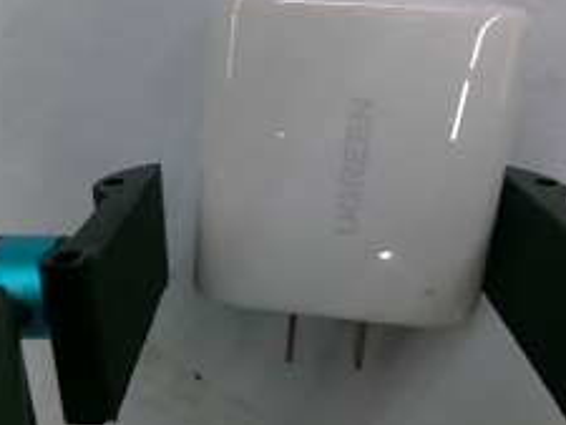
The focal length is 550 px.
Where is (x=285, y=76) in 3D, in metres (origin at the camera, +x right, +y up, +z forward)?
(0.000, 0.020, 0.080)

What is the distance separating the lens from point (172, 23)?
0.333ft

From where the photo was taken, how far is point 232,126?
3.25 inches

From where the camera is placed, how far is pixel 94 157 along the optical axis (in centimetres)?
10.9

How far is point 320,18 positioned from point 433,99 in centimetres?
2.0

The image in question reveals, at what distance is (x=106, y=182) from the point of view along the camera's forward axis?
88 mm

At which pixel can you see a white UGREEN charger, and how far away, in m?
(358, 149), 0.082 m

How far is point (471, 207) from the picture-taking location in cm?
8.1

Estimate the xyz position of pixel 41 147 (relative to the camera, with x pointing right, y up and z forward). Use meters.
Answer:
(-0.049, 0.013, 0.109)

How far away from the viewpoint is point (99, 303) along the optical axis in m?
0.067

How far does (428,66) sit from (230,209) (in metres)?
0.037

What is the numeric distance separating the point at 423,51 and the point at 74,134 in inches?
2.74

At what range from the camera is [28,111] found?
107 millimetres

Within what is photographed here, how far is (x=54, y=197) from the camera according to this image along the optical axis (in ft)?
0.366

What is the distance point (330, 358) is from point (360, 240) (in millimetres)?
43

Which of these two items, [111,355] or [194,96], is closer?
[111,355]

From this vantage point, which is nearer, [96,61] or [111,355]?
[111,355]
